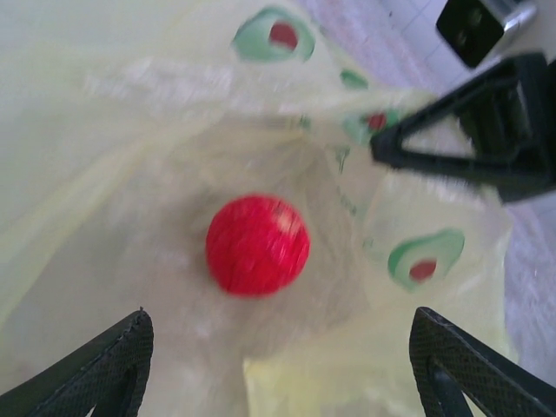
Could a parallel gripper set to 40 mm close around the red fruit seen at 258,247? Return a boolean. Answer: False
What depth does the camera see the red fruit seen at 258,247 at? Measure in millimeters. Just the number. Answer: 198
